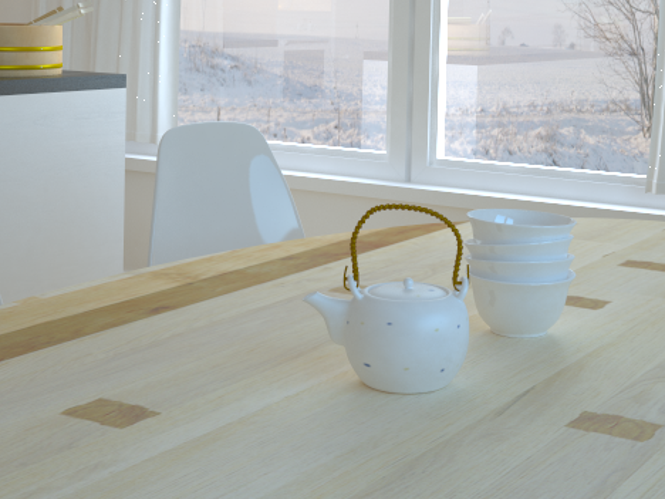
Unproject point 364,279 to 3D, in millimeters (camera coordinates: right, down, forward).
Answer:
(52, 47, 2065)

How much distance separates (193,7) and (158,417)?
371 centimetres

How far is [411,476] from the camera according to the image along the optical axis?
1.23 meters

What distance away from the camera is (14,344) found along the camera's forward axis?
1673mm

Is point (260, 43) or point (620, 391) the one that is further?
point (260, 43)

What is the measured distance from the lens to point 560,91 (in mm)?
4118

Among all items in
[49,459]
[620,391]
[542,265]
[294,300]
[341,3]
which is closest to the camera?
[49,459]

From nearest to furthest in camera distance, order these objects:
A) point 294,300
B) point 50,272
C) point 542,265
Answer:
point 542,265, point 294,300, point 50,272

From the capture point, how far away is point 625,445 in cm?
131

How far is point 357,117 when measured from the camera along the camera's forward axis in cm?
458

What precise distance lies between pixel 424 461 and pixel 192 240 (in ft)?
5.12

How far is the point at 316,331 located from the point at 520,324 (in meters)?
0.28

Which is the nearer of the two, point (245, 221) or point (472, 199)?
point (245, 221)

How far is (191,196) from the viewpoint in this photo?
9.10 feet

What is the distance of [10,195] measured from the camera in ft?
11.1

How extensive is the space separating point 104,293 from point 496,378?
69cm

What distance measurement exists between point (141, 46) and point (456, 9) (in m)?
1.28

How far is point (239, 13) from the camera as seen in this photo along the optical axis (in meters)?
4.80

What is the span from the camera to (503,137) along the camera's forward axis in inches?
168

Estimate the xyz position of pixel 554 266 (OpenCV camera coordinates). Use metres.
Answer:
(0.30, 0.02, 1.68)

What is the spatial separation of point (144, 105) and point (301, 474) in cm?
378

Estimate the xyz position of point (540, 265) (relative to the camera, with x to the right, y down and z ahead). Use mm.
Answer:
(275, 21, 1667)
